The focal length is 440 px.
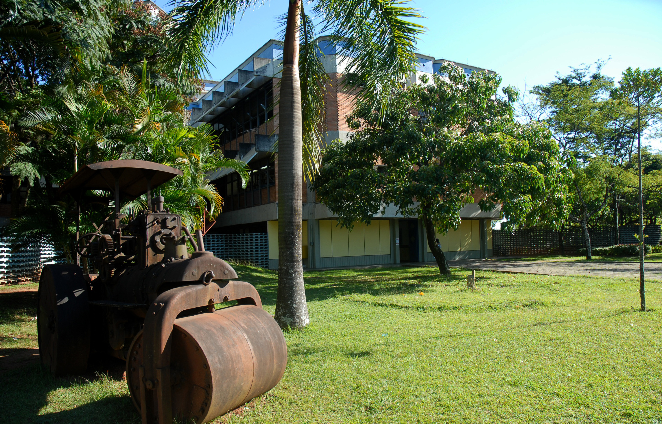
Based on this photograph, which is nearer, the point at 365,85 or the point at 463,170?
the point at 365,85

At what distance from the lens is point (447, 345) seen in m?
6.04

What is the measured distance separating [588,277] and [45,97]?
15.5m

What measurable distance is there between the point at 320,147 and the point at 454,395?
11423 millimetres

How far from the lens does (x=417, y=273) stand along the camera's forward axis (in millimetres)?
16719

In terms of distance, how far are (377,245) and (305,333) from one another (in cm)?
1600

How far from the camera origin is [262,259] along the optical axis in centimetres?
2158

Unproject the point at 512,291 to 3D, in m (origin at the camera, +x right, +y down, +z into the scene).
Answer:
(4.61, 2.03, 11.09)

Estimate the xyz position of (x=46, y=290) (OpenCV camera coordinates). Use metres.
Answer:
(-3.50, 0.96, 5.36)

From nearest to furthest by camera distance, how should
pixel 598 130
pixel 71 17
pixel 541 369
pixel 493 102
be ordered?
pixel 541 369, pixel 71 17, pixel 493 102, pixel 598 130

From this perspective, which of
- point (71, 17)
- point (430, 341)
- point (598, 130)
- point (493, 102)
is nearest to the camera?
point (430, 341)

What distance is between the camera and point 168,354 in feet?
11.1

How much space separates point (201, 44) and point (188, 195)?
336cm

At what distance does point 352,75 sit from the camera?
337 inches

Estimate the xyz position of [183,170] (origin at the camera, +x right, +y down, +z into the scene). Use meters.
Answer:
(-3.42, -0.97, 10.09)

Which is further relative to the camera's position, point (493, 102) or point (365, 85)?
point (493, 102)

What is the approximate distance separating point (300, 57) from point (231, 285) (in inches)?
244

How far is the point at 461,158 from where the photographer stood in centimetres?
1253

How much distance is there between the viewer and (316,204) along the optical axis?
67.4ft

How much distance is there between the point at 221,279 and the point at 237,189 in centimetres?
2235

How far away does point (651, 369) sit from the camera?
15.5 ft

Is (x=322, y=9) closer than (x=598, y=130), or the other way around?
(x=322, y=9)

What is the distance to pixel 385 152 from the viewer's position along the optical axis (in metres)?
14.2
